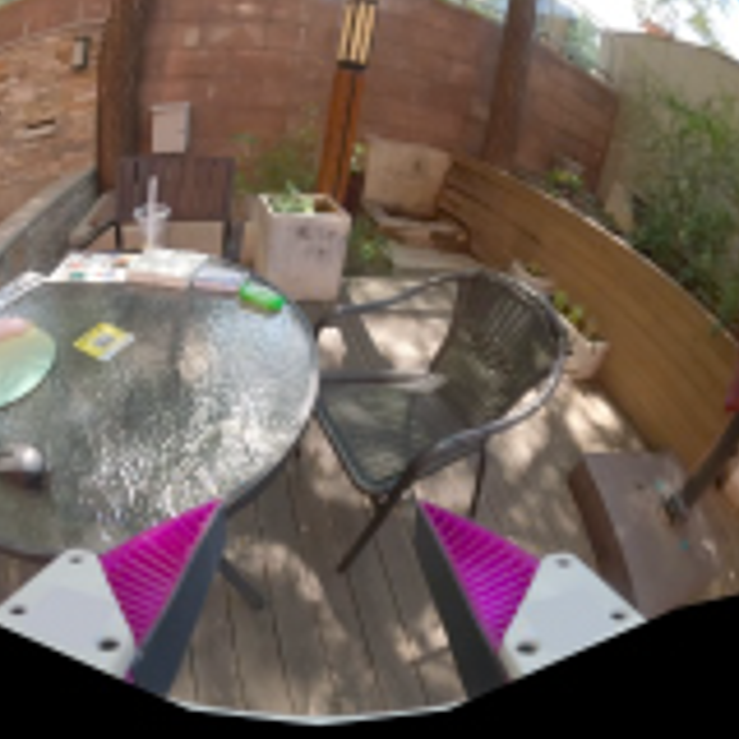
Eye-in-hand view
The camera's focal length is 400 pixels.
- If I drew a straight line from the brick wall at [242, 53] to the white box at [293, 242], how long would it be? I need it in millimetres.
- 2208 mm.
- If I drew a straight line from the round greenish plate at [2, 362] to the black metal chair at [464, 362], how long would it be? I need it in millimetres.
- 1145 mm.
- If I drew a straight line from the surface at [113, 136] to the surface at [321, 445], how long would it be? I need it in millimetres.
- 3013 mm.
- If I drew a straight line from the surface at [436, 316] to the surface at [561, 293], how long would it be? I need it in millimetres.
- 943 mm.
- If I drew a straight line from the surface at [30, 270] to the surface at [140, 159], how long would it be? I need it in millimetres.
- 1169 mm.
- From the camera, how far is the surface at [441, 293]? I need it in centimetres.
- 271.7 cm.
